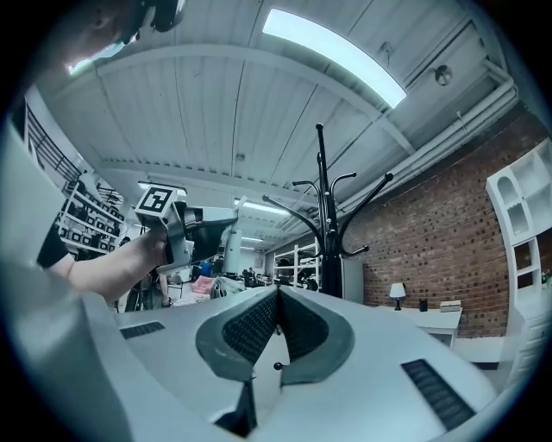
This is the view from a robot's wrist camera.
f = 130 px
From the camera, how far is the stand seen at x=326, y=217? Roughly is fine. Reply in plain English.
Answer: The image puts the stand seen at x=326, y=217 at a depth of 0.4 m.
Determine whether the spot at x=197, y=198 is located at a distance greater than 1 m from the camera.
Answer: yes
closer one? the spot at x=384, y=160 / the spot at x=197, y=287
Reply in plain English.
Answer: Between the spot at x=197, y=287 and the spot at x=384, y=160, the nearer to the camera turns out to be the spot at x=384, y=160.
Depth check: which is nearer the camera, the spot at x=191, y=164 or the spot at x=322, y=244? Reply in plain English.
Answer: Checking the spot at x=191, y=164 against the spot at x=322, y=244, the one with less depth is the spot at x=322, y=244.
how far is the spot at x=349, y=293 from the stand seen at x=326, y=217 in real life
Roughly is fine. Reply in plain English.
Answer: From the stand seen at x=326, y=217 to the spot at x=349, y=293 it is 2.1 m.
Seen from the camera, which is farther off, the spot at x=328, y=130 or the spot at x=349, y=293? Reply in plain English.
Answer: Seen from the camera, of the spot at x=328, y=130 and the spot at x=349, y=293 the further one is the spot at x=349, y=293.
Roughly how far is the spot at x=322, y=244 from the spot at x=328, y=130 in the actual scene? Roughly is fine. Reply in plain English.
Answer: The vector from the spot at x=322, y=244 to the spot at x=328, y=130 has a length of 1.7 m.
